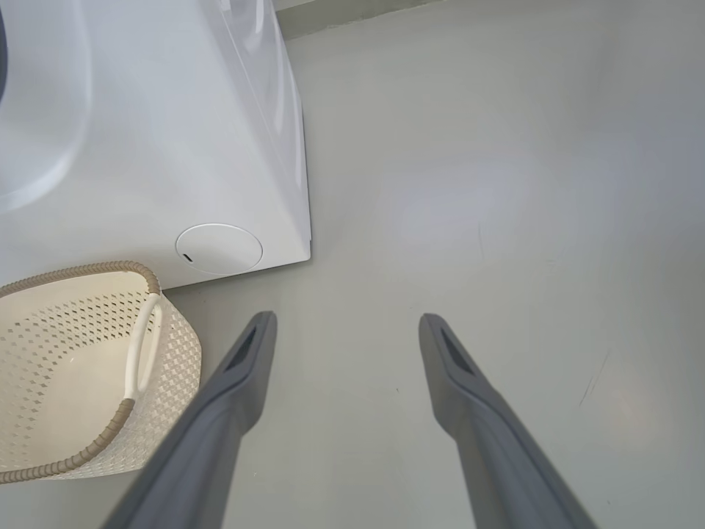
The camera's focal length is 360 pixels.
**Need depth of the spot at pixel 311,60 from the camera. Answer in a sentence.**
The spot at pixel 311,60 has a depth from the camera of 827 millimetres.

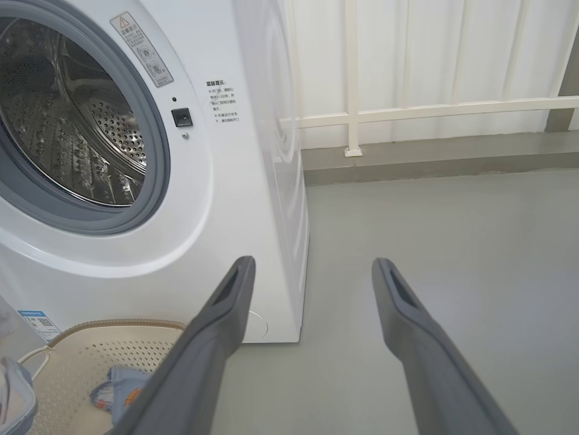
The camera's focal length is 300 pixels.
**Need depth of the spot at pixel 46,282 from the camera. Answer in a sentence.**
The spot at pixel 46,282 has a depth from the camera of 545 millimetres.

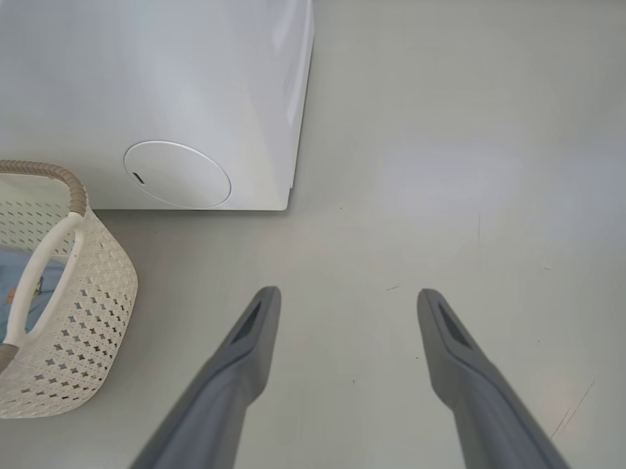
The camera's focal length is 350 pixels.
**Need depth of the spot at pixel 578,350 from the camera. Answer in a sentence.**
The spot at pixel 578,350 has a depth from the camera of 317 millimetres.

